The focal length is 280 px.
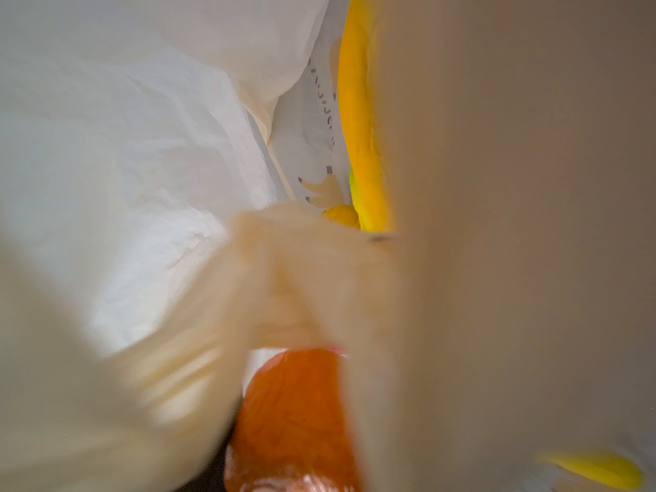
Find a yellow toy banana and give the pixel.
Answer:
(363, 127)

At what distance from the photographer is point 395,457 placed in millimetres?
74

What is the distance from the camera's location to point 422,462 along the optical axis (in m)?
0.070

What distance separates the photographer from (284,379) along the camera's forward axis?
0.076m

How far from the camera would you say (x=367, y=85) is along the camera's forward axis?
138 millimetres

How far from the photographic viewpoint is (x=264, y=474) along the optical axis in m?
0.065

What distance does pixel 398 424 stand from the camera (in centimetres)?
8.0

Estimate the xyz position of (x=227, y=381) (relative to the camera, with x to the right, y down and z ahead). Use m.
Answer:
(-0.035, 0.044, 0.095)

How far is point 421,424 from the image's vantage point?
0.099 meters

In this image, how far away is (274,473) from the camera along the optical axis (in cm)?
6.5
